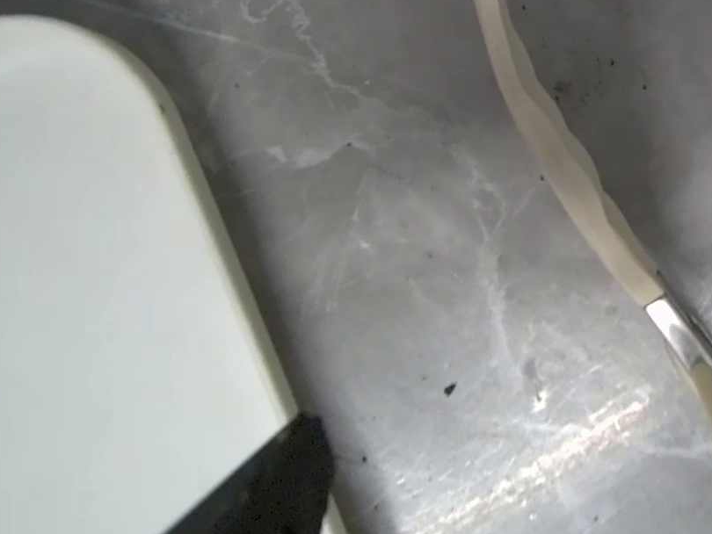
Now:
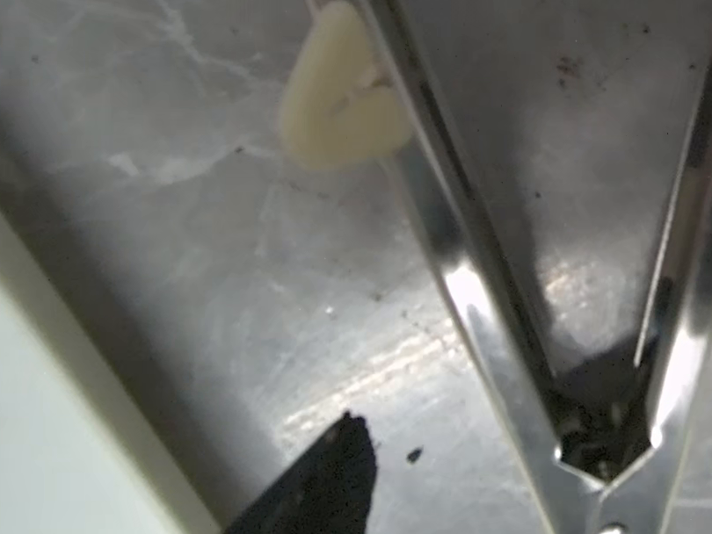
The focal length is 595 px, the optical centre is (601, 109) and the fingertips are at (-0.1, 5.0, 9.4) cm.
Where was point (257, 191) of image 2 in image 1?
[358, 173]
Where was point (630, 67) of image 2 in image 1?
[603, 87]
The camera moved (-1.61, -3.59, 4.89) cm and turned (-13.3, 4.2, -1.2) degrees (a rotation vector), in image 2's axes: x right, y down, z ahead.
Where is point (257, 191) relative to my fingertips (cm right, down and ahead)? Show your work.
Same point in image 1: (358, 173)
Lens distortion: small
Corrected for the turn = (358, 173) rotated by (13.3, -4.2, 1.2) degrees = (305, 28)
Shift in y = 28 - 191 = -163 px
Pixels from centre = 28 - 109 = -81 px
Depth = (focal length * move down - pixels from centre * move ahead) / shift = (595 * (-3.59) - (-81) * 4.89) / (-163) = (-2136.05 - (-396.09)) / (-163) = -1739.96 / (-163) = 10.7 cm
Right of the camera = (x - centre x) * depth / focal length = (257 - 601) * 10.7 / 595 = -6.2 cm
Down from the camera = (y - centre y) * depth / focal length = (191 - 109) * 10.7 / 595 = 1.5 cm
Offset = (right, down, depth) - fingertips = (-6.2, 1.5, 10.7) - (-0.1, 5.0, 9.4) = (-6.1, -3.5, 1.3) cm
Would closing now pinch that exact spot? no
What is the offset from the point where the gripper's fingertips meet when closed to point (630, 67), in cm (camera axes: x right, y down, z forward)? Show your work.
Same point in image 1: (603, 87)
Lens distortion: small
Corrected for the turn = (603, 87) rotated by (13.3, -4.2, 1.2) degrees = (560, -56)
Shift in y = -56 - 67 = -123 px
Pixels from centre = -56 - 109 = -165 px
Depth = (focal length * move down - pixels from centre * move ahead) / shift = (595 * (-3.59) - (-165) * 4.89) / (-123) = (-2136.05 - (-806.85)) / (-123) = -1329.2 / (-123) = 10.8 cm
Right of the camera = (x - centre x) * depth / focal length = (630 - 601) * 10.8 / 595 = 0.5 cm
Down from the camera = (y - centre y) * depth / focal length = (67 - 109) * 10.8 / 595 = -0.8 cm
Offset = (right, down, depth) - fingertips = (0.5, -0.8, 10.8) - (-0.1, 5.0, 9.4) = (0.6, -5.8, 1.4) cm
Would closing now pinch that exact spot? no
